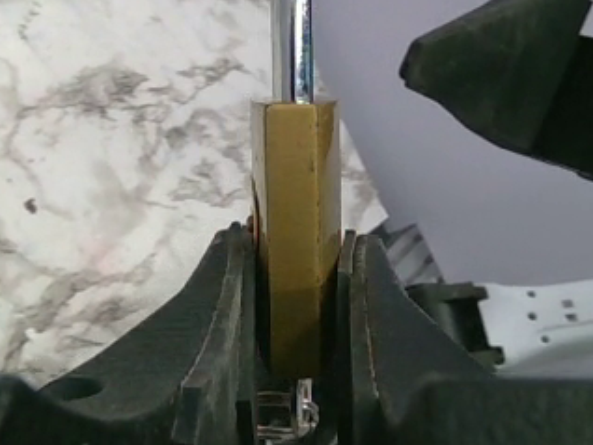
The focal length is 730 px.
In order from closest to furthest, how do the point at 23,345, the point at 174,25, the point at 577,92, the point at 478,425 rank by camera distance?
the point at 478,425 → the point at 577,92 → the point at 23,345 → the point at 174,25

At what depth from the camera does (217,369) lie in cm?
8.2

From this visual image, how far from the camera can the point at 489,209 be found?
2.665ft

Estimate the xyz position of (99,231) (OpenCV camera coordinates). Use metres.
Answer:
(-0.125, 0.005, 0.476)

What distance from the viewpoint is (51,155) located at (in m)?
0.47

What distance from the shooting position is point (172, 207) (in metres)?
0.54

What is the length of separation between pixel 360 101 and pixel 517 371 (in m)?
0.40

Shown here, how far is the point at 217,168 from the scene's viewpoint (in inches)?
23.68

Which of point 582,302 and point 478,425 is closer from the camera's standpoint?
point 478,425

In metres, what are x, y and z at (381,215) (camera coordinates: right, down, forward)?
(0.096, -0.009, 0.818)

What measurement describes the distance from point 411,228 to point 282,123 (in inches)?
29.67

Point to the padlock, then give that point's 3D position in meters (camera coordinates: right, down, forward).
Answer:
(297, 177), at (0.000, -0.007, 0.113)

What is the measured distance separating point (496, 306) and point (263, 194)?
440mm

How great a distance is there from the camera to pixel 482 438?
0.03m

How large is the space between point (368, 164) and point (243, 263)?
743 mm

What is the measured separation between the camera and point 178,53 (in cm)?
61.4

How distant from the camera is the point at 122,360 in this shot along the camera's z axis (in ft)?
0.28

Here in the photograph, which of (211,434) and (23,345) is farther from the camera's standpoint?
(23,345)
